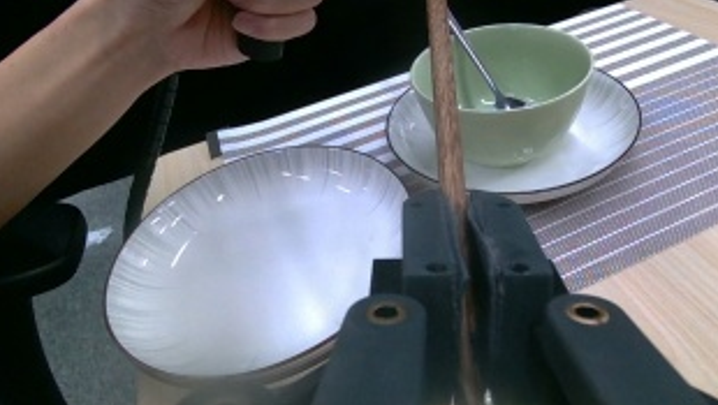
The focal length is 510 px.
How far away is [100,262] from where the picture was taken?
1425 mm

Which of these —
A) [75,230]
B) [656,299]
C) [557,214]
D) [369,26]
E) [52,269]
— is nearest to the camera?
[656,299]

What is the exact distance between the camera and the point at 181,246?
0.337m

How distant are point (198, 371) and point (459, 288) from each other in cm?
21.4

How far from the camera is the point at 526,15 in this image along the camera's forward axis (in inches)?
60.24

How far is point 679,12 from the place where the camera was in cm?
48.7

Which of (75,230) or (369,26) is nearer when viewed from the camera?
(75,230)

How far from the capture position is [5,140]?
28.9 cm

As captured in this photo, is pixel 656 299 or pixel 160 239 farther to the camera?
pixel 160 239

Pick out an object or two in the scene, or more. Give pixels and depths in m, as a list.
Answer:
- saucer (582, 142): 0.361 m

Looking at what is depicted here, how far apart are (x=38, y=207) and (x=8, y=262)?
0.061 meters

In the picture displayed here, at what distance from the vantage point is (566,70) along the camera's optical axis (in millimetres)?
347

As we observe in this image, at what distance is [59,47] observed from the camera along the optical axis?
272 millimetres

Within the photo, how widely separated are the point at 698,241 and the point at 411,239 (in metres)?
0.268

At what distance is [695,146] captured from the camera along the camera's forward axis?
33.7cm

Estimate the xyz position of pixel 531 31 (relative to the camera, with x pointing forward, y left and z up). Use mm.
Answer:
(365, -130, 129)

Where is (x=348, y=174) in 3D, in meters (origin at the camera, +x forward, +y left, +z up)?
(0.351, 0.006, 0.019)

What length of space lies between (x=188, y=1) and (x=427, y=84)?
171mm
